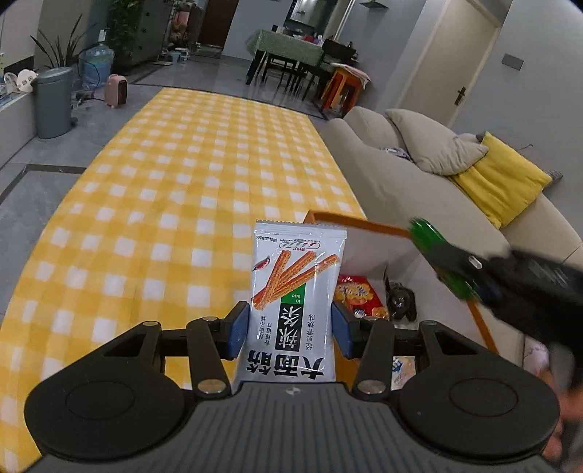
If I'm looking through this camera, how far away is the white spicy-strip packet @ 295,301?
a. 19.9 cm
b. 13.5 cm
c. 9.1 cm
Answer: b
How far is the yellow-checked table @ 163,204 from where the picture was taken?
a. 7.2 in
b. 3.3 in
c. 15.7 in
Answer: c
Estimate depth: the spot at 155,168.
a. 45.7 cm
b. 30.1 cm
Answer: a
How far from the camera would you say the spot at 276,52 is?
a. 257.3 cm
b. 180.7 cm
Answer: a
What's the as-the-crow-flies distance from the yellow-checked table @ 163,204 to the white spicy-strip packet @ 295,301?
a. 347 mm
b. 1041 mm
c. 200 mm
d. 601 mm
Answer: a
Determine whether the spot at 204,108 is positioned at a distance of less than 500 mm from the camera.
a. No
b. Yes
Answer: a
